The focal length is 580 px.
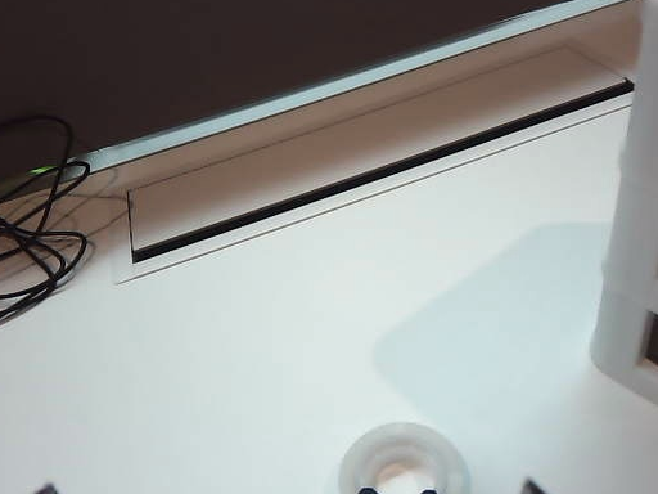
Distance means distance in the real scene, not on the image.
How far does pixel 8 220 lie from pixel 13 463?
0.739ft

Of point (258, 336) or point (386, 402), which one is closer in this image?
point (386, 402)

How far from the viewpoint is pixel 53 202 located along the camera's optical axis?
45.4 cm

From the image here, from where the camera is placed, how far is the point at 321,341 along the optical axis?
0.975 feet

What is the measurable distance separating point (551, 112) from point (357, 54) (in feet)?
0.524

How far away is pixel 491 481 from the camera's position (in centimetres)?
22.5

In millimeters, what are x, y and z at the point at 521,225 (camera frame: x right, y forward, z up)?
(112, 337, 12)

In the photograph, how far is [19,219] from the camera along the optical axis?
0.429 metres

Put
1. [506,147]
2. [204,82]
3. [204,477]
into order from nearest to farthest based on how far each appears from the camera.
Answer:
[204,477] < [506,147] < [204,82]

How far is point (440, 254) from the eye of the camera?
1.086ft

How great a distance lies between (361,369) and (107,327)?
0.154m

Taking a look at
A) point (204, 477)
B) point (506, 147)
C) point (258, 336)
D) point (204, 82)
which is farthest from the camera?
point (204, 82)

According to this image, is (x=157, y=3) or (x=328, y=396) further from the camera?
(x=157, y=3)

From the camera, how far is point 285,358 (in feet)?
0.962

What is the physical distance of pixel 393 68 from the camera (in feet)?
1.669

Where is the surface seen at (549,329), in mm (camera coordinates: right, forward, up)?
(106, 276, -40)

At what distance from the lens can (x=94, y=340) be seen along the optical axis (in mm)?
329

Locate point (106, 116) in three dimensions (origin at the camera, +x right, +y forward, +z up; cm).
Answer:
(-16.6, 44.6, 9.7)

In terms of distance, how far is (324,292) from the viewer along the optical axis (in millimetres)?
325

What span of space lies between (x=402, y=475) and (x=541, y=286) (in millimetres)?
128

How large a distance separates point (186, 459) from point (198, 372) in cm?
4.9

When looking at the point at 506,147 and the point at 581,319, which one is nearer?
the point at 581,319

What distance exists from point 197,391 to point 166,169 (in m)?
0.229
